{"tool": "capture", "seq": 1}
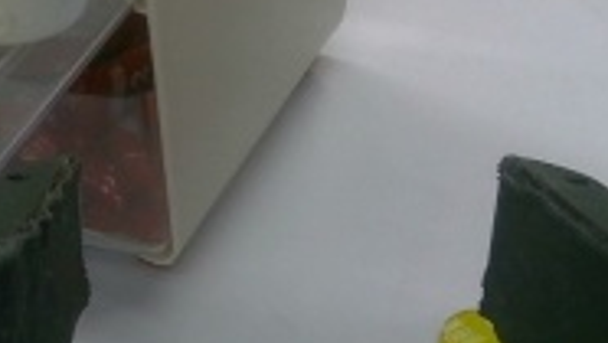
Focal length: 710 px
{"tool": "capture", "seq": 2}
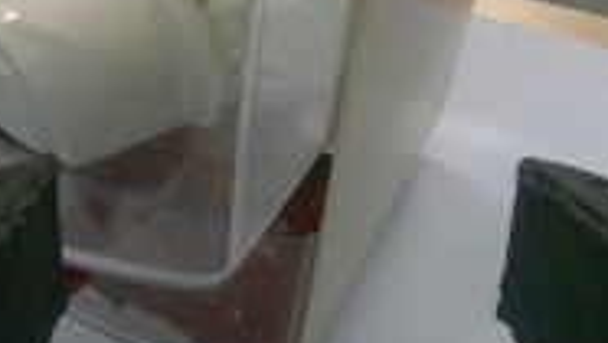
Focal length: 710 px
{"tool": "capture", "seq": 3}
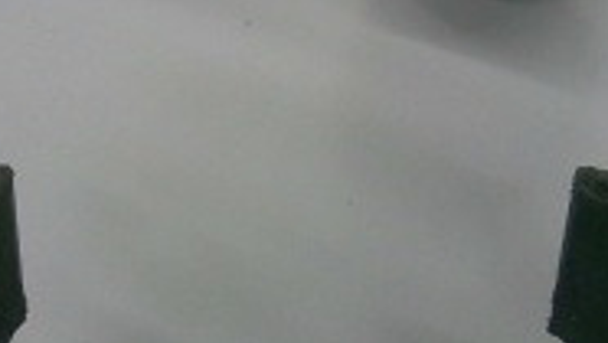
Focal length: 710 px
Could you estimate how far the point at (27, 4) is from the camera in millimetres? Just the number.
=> 157
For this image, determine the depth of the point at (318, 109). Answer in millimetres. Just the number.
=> 150
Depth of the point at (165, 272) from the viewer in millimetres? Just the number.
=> 128
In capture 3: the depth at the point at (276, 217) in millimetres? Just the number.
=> 136
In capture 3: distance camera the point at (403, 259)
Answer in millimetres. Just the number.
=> 135
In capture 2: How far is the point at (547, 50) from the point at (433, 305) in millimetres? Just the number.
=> 217
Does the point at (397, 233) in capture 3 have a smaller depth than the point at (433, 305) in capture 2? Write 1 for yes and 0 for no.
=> 1
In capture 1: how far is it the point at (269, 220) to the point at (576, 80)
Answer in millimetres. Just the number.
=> 161
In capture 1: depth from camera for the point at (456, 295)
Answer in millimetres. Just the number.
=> 231
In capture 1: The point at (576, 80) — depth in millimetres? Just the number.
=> 325
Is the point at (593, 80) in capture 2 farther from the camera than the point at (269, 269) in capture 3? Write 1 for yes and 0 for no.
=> 1
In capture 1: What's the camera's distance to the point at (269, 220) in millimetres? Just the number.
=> 251
